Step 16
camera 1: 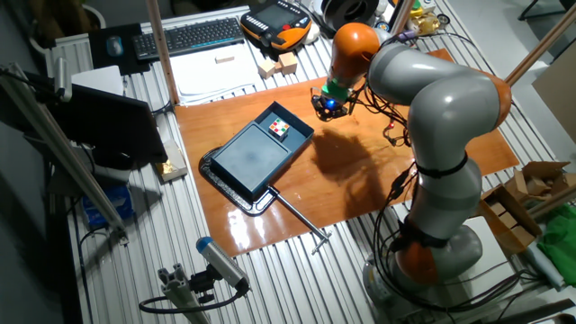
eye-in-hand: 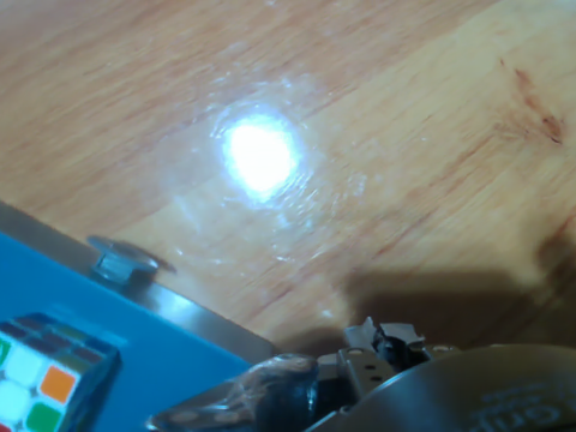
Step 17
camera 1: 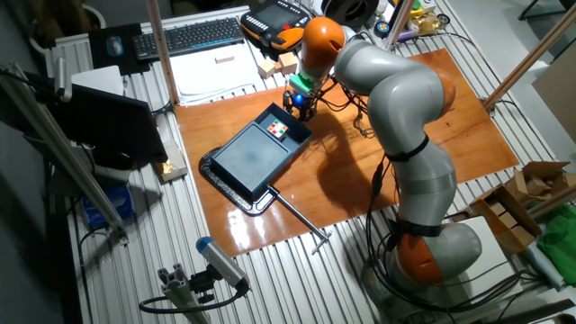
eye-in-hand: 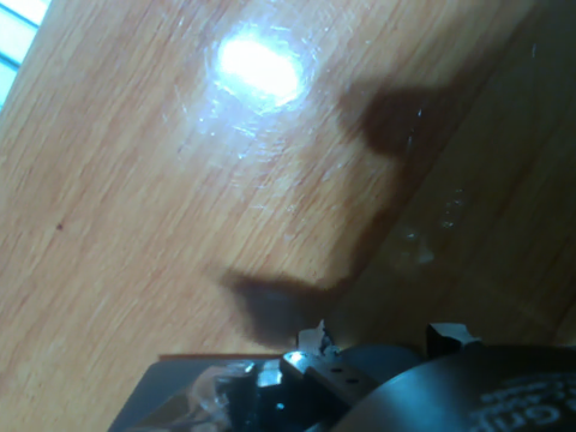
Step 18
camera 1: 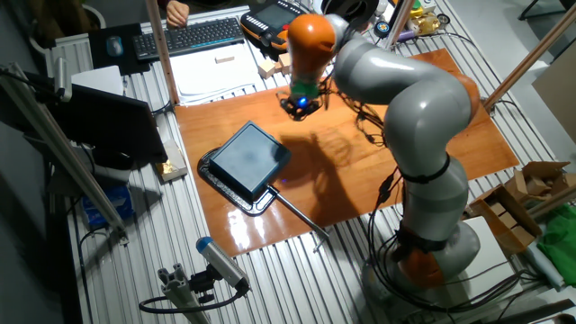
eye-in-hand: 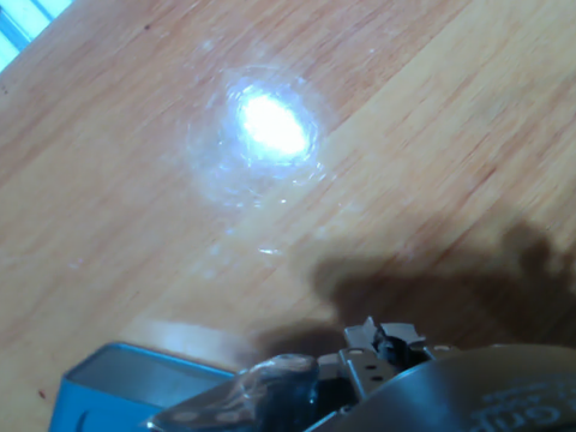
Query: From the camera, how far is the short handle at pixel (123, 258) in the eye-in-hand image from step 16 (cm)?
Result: ~28 cm
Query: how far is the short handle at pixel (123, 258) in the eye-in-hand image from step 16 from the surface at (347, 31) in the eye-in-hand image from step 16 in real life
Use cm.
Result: ~19 cm
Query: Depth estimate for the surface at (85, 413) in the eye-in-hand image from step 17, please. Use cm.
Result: ~26 cm
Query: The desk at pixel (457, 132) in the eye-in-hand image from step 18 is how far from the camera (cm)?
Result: ~33 cm
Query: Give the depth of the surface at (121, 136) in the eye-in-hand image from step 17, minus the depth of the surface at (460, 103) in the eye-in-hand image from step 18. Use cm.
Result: -11 cm
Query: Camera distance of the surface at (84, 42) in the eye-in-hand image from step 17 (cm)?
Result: ~22 cm
